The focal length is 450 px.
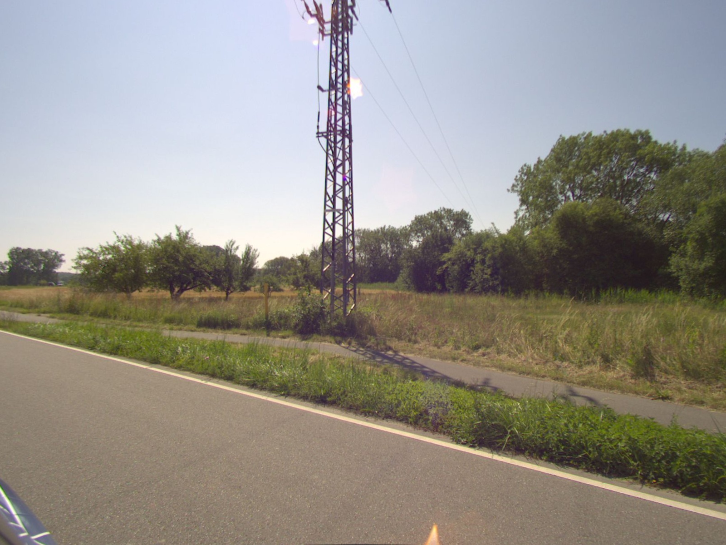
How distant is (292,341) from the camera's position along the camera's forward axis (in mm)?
14953

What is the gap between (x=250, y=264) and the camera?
3888 centimetres

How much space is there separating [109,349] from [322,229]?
26.9ft

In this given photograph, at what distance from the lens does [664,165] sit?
136 ft

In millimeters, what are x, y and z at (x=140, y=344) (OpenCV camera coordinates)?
(-4860, 1518, 9904)

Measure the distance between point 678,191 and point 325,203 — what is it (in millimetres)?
28278

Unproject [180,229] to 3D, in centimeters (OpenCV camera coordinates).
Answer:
(-1578, -363, 3910)

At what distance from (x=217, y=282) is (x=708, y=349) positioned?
3341cm

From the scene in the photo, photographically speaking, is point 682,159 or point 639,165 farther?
point 639,165

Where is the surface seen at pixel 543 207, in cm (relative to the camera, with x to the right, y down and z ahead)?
(1891, -661, 4742)

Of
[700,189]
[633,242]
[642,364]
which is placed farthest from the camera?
[633,242]

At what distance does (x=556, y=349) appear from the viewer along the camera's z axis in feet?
32.6

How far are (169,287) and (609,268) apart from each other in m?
34.3

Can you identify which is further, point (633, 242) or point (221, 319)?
point (633, 242)

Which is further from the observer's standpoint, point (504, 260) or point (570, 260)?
point (504, 260)

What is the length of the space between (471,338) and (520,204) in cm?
4516

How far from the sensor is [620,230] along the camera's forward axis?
3523cm

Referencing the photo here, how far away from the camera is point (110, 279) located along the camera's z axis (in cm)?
3280

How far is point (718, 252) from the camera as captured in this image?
27129 millimetres

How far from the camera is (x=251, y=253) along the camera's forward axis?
40.7 metres

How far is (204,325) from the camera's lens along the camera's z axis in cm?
1853

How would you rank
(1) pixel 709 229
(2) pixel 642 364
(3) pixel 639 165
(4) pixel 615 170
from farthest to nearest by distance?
(4) pixel 615 170, (3) pixel 639 165, (1) pixel 709 229, (2) pixel 642 364

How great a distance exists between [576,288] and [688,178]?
1135cm
